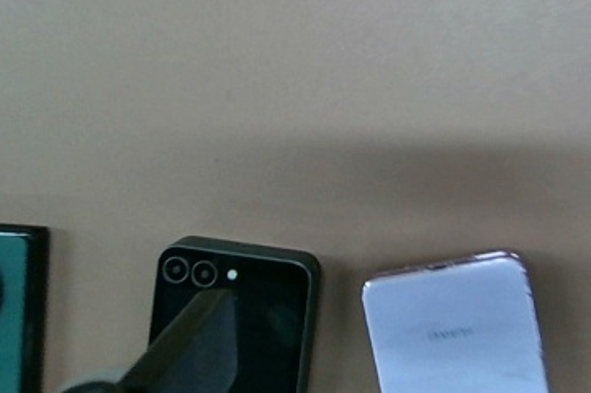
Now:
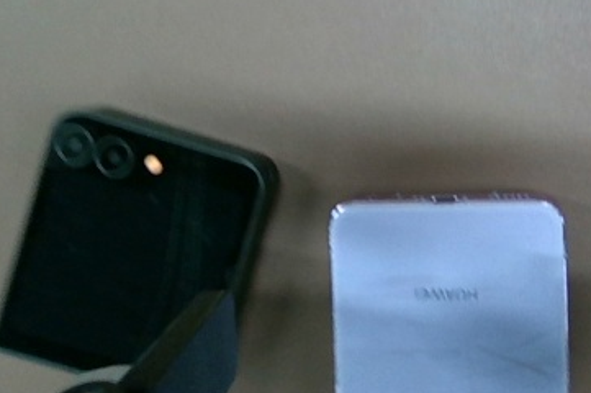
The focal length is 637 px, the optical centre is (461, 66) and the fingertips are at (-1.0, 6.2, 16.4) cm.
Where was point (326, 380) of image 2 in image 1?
out of view
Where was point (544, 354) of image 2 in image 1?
[526, 365]
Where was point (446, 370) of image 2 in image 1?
[458, 387]
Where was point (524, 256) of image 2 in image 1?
[500, 299]
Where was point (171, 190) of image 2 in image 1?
[247, 289]
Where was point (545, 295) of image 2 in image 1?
[520, 324]
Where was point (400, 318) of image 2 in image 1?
[420, 355]
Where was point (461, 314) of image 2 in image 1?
[462, 345]
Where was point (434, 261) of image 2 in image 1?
[438, 311]
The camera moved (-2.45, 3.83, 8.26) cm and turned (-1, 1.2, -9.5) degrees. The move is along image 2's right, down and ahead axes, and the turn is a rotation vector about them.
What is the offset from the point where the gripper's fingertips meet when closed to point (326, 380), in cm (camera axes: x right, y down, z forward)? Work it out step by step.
In image 1: out of view, so can't triangulate
Depth ≈ 21.7 cm
Right of the camera = (x − centre x) × depth ÷ focal length = (326 − 461) × 21.7 ÷ 637 = -4.6 cm
Down from the camera = (y − centre y) × depth ÷ focal length = (380 − 66) × 21.7 ÷ 637 = 10.7 cm
Offset = (right, down, depth) − fingertips = (-4.6, 10.7, 21.7) − (-1.0, 6.2, 16.4) = (-3.6, 4.5, 5.3) cm
Between the fingers? no
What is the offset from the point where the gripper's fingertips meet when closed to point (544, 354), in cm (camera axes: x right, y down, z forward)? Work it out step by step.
In image 1: (526, 365)
Lens distortion: small
Without the rotation = (526, 365) rotated by (1, -1.2, 9.5) degrees = (463, 357)
Disparity in x = 463 − 544 = -81 px
Pixels from centre = 463 − 461 = 2 px
Depth = (focal length × move right − pixels from centre × move ahead) ÷ disparity = (637 × (-2.45) − 2 × 8.26) ÷ (-81) = (-1560.65 − 16.52) ÷ (-81) = -1577.17 ÷ (-81) = 19.5 cm
Right of the camera = (x − centre x) × depth ÷ focal length = (544 − 461) × 19.5 ÷ 637 = 2.5 cm
Down from the camera = (y − centre y) × depth ÷ focal length = (354 − 66) × 19.5 ÷ 637 = 8.8 cm
Offset = (right, down, depth) − fingertips = (2.5, 8.8, 19.5) − (-1.0, 6.2, 16.4) = (3.5, 2.6, 3.1) cm
Between the fingers? no
